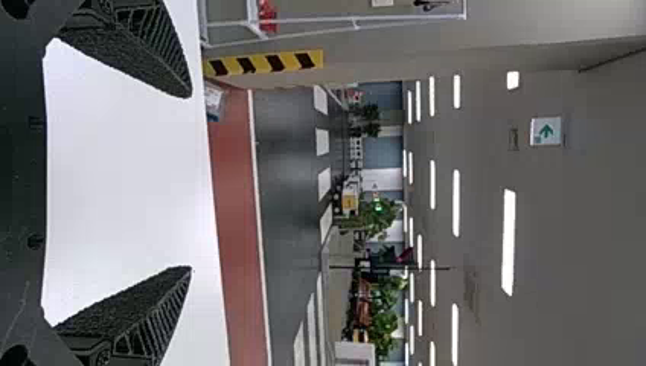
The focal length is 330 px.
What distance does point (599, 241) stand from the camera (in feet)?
7.804

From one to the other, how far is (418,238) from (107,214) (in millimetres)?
9918

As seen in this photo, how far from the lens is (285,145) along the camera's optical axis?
431.8 centimetres

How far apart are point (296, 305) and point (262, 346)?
1391 millimetres

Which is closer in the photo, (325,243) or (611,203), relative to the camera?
(611,203)

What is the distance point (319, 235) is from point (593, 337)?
4.703 meters

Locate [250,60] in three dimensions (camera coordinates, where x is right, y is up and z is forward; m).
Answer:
(-0.456, 0.763, 2.068)

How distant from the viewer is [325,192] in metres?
7.588

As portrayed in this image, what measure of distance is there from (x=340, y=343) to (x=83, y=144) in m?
8.114

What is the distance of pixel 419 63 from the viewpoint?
2.132m

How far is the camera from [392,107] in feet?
37.238

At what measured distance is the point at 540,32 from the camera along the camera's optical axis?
1.799m

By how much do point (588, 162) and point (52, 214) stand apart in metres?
3.126

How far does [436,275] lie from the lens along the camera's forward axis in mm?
8362

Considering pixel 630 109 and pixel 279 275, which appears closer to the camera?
pixel 630 109

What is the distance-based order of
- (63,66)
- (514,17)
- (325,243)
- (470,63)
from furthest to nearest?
(325,243), (470,63), (514,17), (63,66)

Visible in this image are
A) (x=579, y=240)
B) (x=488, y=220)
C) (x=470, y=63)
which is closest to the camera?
(x=470, y=63)

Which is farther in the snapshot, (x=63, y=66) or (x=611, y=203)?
(x=611, y=203)

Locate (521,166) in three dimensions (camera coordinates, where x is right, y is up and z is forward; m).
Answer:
(2.162, 0.159, 3.568)

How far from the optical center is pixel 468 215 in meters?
5.655

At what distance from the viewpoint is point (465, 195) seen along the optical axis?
5.828 meters

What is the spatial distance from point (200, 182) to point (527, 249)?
3.872 meters

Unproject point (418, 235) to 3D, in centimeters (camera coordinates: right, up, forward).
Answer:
(279.0, -158.6, 968.3)
